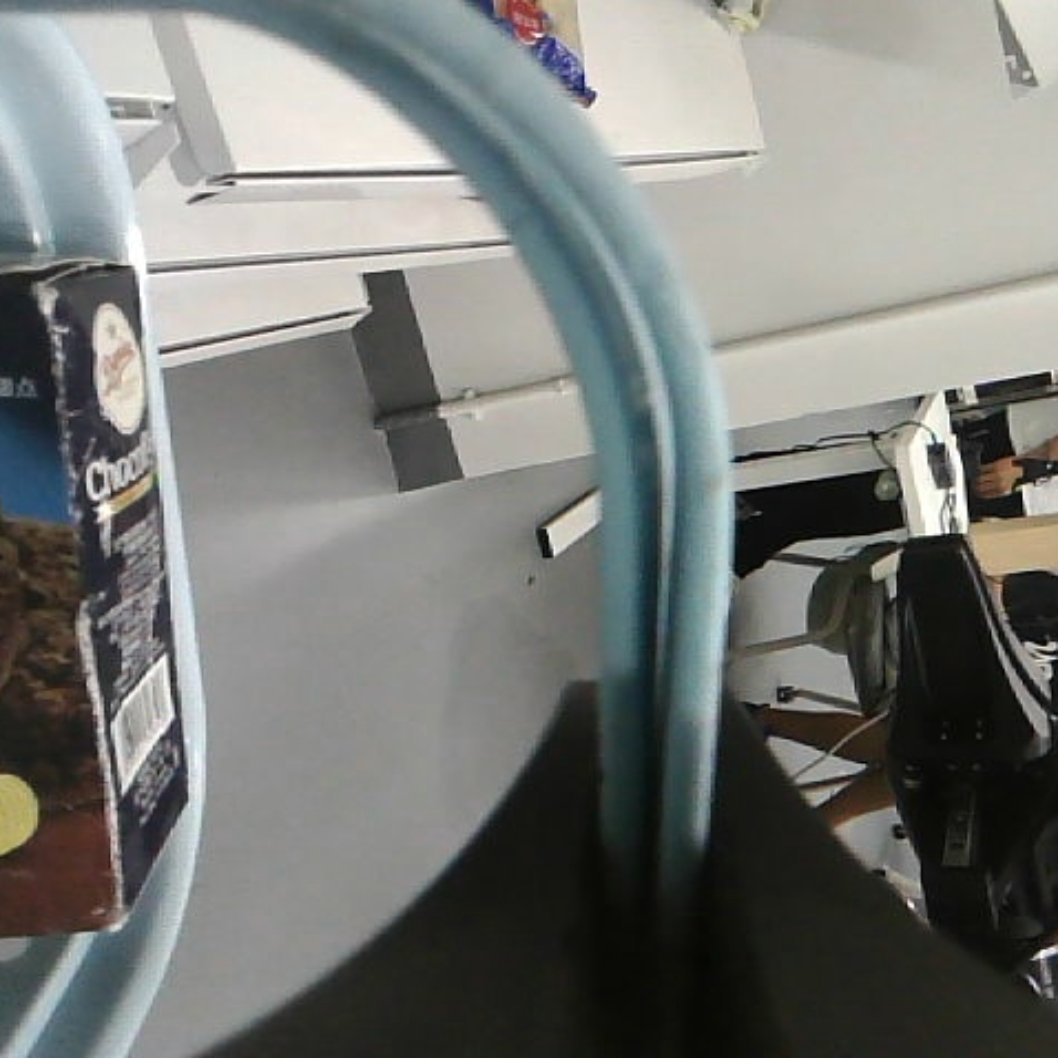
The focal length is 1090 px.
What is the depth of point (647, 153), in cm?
90.4
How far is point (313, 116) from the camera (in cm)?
49.9
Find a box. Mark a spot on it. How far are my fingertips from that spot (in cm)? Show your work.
Where the fingertips would meet: pixel (653, 753), depth ≈ 12.0 cm
Box: pixel (78, 771), depth ≈ 21.6 cm
Forward = object depth - fingertip depth = 21.6 - 12.0 = 9.6 cm
Right of the fingertips ≈ -11.3 cm
Down from the fingertips ≈ 2.7 cm
Distance = sqrt(forward^2 + right^2 + down^2) = sqrt(9.6^2 + (-11.3)^2 + 2.7^2) = 15.1 cm
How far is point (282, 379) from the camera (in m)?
1.487
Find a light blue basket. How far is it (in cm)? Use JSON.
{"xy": [71, 997], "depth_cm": 22.6}
